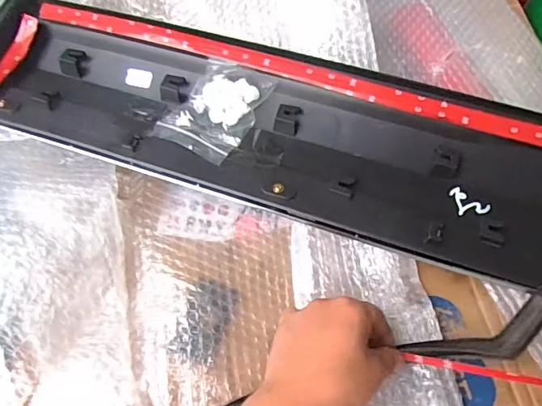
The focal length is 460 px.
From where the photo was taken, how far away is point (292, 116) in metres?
0.450

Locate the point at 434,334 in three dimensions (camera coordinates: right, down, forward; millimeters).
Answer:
(141, 113, 395)

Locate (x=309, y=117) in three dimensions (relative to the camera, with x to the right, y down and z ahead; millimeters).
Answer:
(38, -84, 451)

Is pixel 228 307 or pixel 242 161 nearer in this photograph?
pixel 228 307

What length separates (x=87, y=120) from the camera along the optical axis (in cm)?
45.6

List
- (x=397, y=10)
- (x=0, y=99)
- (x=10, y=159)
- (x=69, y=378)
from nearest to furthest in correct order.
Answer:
(x=69, y=378) < (x=10, y=159) < (x=0, y=99) < (x=397, y=10)

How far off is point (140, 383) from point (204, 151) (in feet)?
0.676

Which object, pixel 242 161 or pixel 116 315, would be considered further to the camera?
pixel 242 161

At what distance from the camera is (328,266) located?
412 mm

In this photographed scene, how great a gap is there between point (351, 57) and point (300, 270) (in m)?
0.216

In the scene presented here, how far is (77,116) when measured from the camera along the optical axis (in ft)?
1.507

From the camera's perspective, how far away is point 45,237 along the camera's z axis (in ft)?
1.256

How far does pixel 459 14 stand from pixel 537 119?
18.5 centimetres

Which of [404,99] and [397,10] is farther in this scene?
[397,10]

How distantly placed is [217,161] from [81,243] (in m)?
0.138

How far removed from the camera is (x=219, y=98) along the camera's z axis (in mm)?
458

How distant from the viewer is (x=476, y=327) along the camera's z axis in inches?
16.38

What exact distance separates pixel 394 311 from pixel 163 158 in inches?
9.92

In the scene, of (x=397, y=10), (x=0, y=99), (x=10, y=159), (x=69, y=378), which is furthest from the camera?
(x=397, y=10)

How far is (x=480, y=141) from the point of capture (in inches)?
16.42

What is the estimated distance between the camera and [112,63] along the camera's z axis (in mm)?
487

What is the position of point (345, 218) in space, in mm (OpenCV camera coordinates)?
(66, 14, 408)

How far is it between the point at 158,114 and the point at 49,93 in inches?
4.68
